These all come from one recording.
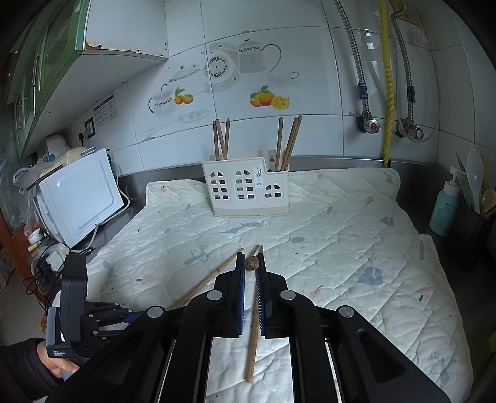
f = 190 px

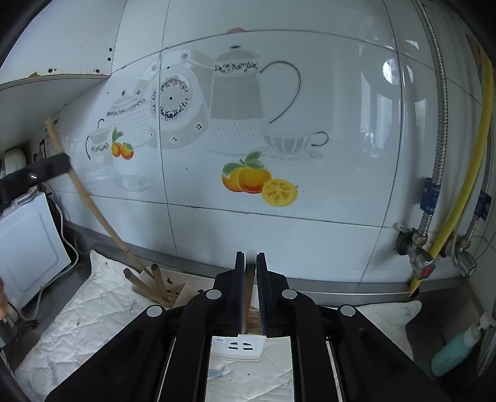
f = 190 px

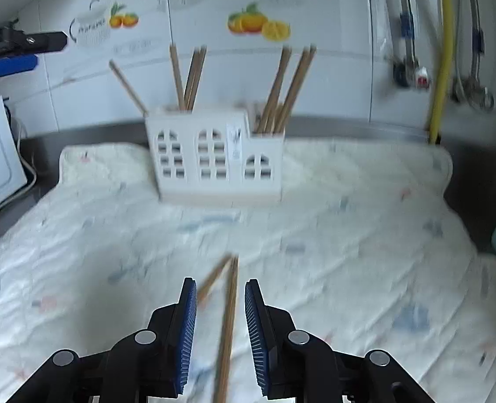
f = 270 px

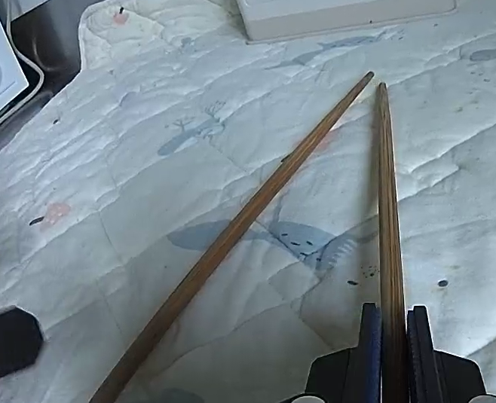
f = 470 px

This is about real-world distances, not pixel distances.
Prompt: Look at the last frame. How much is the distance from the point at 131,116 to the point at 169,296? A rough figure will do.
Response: 220 mm

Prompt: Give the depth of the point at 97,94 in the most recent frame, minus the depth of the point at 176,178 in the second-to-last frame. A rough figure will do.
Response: 83 mm

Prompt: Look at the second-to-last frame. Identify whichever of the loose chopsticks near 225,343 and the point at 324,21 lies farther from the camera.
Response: the point at 324,21

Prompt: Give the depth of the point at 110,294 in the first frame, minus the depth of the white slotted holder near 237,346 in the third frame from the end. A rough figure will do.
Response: 43 mm

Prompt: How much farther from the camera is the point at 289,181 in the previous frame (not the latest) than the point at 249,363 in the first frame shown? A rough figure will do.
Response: 283 mm

